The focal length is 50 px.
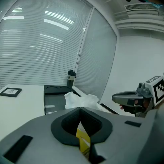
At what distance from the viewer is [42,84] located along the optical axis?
0.45 meters

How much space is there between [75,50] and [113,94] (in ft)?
1.99

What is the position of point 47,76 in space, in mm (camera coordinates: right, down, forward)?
(-356, -58, 455)

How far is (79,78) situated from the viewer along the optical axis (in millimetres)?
725

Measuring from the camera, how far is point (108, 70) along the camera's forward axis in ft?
3.89

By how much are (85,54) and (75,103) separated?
693mm

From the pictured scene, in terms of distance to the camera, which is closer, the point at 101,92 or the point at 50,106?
the point at 50,106

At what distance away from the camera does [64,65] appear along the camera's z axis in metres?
0.53

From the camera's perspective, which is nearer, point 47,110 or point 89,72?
point 47,110

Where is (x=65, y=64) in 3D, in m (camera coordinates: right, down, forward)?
(-0.183, -0.200, 0.538)

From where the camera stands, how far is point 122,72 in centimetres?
109.9

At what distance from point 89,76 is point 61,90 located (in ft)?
2.02

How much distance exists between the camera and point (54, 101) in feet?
0.70

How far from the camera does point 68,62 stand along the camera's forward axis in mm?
548

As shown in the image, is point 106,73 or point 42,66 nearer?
point 42,66

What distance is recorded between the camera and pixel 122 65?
3.604ft

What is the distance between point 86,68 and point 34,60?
64.3 centimetres
